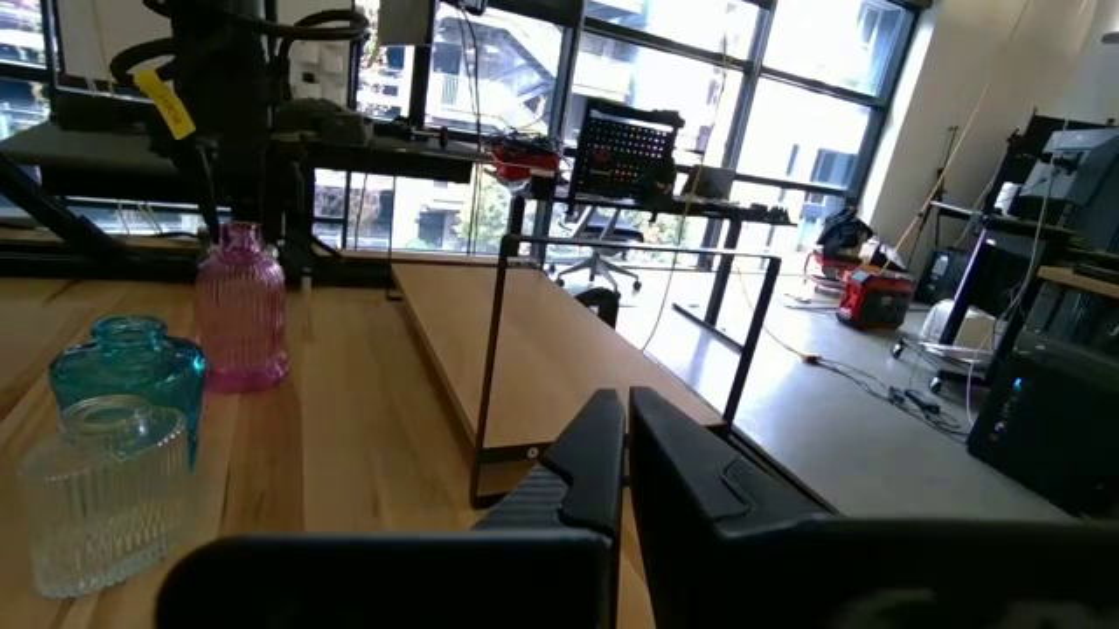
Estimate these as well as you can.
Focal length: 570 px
how long is the pink vase located at (238, 285)
(Unit: centimeters)
13.3 cm.

Find the distance between the pink vase located at (238, 285) and the camera. (Unit: centimeters)
That's 42.1 cm.

What distance is the teal-blue vase located at (142, 364) from the camera at (centimeters)?
Somewhere near 30.9 cm.

